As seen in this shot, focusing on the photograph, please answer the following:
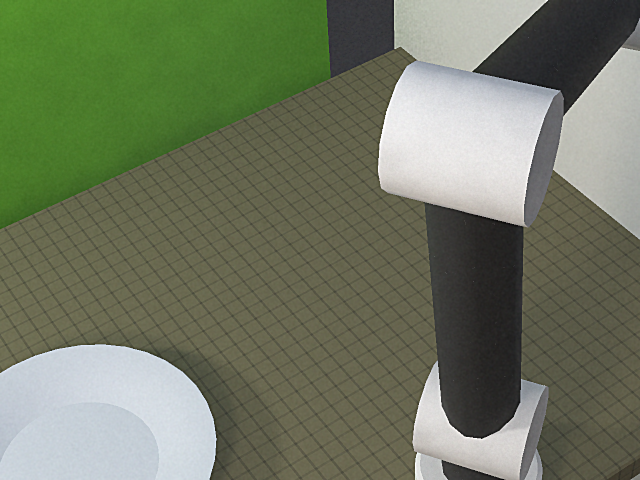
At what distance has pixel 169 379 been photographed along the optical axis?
3.732 feet

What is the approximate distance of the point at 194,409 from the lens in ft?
3.65

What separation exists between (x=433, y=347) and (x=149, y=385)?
10.11 inches

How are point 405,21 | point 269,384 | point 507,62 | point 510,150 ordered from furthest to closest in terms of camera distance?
point 405,21 → point 269,384 → point 507,62 → point 510,150

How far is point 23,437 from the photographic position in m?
1.12

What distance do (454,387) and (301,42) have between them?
0.84 meters

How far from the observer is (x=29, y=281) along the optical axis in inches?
49.52

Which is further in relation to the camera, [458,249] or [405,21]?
[405,21]

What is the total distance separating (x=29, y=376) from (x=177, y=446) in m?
0.16

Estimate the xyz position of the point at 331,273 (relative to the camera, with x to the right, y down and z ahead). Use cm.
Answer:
(1.1, 3.2, 124.5)

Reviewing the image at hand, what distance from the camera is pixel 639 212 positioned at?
123.7cm

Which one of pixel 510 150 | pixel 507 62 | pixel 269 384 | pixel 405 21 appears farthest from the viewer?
pixel 405 21

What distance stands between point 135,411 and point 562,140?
0.50 meters

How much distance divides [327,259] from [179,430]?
9.61 inches

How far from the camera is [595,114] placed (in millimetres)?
1228

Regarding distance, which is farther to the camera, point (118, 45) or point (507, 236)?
point (118, 45)

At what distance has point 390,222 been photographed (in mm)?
1290

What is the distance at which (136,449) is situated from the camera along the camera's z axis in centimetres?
110.5

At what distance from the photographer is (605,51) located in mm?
854

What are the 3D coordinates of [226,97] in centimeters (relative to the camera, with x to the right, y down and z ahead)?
(-11.9, -18.1, 164.8)

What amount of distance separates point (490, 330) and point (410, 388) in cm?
31.1

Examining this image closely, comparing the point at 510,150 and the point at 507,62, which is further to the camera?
the point at 507,62

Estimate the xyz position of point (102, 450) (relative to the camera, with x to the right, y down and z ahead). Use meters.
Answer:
(-0.186, 0.180, 1.106)
